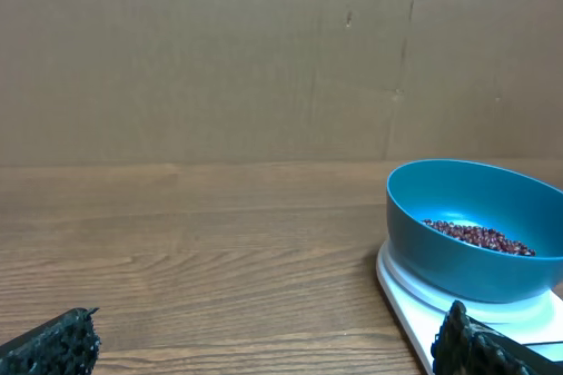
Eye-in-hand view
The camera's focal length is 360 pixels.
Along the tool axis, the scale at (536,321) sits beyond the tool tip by 6.0 inches.
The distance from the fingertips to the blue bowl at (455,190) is 14.1 inches.
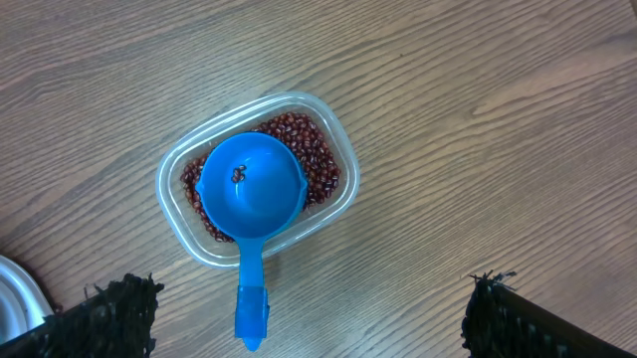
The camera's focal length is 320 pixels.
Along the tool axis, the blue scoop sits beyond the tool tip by 6.9 inches.
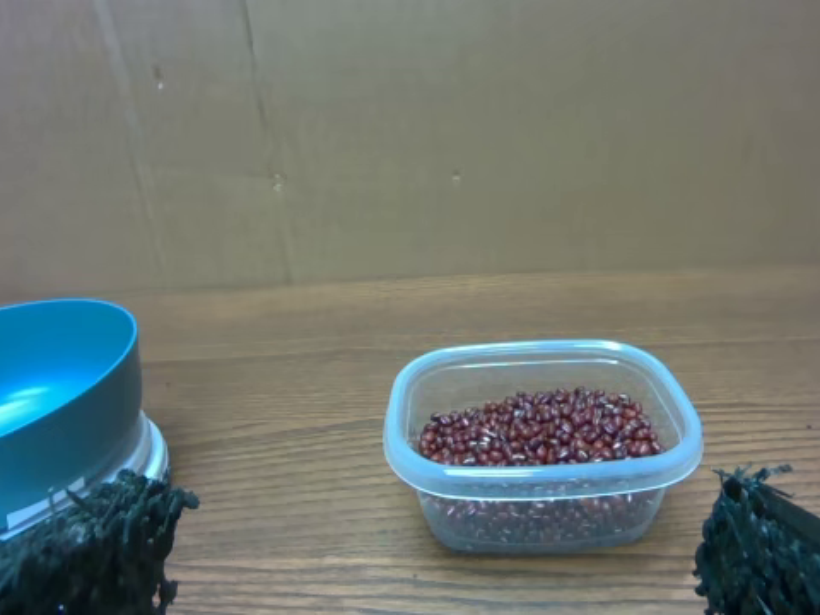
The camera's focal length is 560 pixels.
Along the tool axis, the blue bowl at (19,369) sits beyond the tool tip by 9.5 inches.
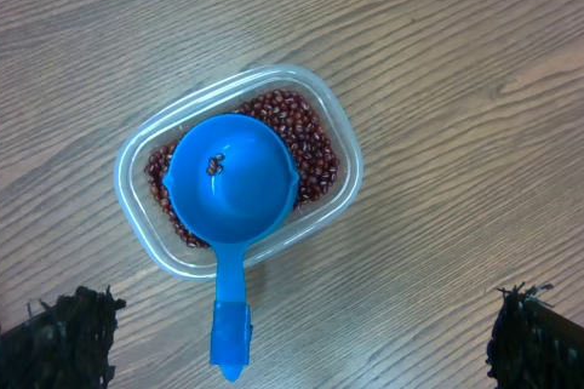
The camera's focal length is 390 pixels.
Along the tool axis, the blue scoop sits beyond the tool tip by 6.8 inches.
